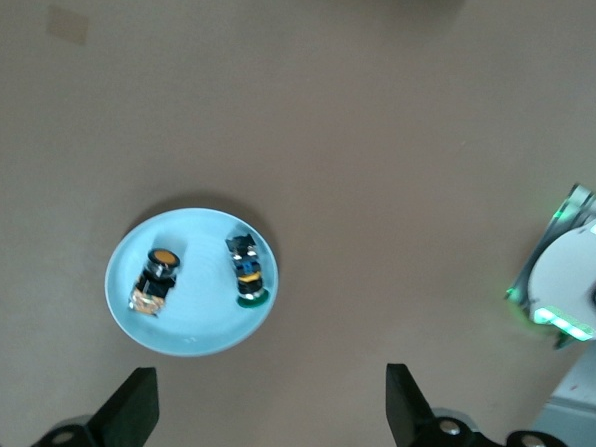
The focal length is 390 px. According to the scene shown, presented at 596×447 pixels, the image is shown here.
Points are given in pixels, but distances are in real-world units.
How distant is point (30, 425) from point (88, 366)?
103 mm

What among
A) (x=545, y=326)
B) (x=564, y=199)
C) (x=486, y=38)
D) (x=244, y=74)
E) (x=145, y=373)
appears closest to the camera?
(x=145, y=373)

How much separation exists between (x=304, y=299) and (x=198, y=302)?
5.19 inches

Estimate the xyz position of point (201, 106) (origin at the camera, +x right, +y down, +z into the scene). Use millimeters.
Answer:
(-95, -115, 383)

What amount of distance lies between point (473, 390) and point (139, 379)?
0.666m

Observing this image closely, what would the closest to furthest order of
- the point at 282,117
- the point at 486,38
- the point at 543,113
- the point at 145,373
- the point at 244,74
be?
the point at 145,373 < the point at 244,74 < the point at 282,117 < the point at 486,38 < the point at 543,113

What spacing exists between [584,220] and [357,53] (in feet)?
1.444

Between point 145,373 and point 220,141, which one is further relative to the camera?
point 220,141

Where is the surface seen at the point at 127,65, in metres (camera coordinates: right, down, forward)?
(-0.156, -0.144, 0.354)

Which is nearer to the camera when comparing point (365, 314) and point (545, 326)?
point (365, 314)

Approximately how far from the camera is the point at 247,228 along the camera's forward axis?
427 millimetres

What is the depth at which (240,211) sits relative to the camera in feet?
1.418

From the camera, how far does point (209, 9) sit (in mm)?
356

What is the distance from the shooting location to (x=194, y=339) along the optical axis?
0.466m

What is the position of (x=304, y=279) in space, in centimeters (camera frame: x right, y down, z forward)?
(0.8, 7.0, 48.5)

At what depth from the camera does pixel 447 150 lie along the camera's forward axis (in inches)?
18.64

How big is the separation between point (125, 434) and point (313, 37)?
0.374 metres

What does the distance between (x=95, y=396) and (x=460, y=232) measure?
0.511 metres

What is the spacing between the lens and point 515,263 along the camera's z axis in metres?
0.573

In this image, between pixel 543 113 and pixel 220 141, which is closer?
pixel 220 141

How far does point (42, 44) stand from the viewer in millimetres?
332

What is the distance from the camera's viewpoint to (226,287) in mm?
455

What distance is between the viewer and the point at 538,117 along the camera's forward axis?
0.492m
